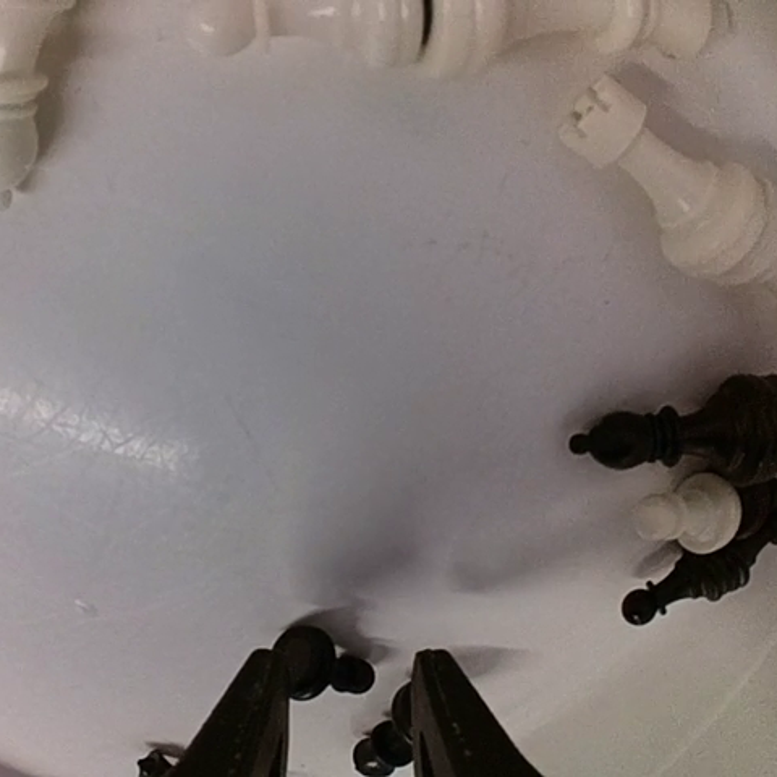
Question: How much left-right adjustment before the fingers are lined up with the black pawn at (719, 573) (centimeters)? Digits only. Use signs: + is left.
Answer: -7.8

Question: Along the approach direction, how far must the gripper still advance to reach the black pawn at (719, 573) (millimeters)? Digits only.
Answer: 6

